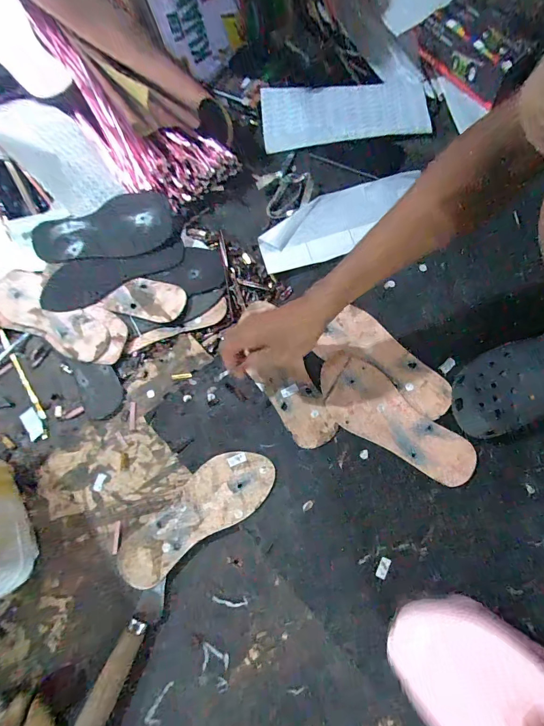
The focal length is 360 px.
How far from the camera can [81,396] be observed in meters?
0.576

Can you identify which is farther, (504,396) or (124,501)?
(124,501)

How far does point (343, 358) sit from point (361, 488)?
0.181 meters

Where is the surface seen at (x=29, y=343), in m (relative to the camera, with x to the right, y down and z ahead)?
(-0.374, -0.021, 0.626)

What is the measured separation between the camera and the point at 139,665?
16.55 inches

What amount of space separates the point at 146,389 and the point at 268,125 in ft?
1.621

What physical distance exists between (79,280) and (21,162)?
0.169m

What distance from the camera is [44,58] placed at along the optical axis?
74.5 centimetres

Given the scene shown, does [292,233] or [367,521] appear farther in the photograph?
[292,233]

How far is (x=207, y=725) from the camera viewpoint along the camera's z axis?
39.3 centimetres

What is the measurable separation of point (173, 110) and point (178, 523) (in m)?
0.629

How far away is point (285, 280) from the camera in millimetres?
583

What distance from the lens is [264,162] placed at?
2.181 ft

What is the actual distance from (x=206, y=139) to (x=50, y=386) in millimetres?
463

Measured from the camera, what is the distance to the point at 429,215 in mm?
363

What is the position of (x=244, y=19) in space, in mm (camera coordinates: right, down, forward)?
(-38, -603, 730)

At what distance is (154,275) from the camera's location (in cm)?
62.1

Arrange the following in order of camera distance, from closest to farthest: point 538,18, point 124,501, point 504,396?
point 504,396 → point 124,501 → point 538,18

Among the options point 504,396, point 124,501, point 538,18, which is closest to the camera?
point 504,396

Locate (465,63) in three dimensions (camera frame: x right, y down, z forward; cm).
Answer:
(33.3, -49.5, 63.1)

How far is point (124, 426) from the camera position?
54.3 cm

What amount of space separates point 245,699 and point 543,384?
1.724ft
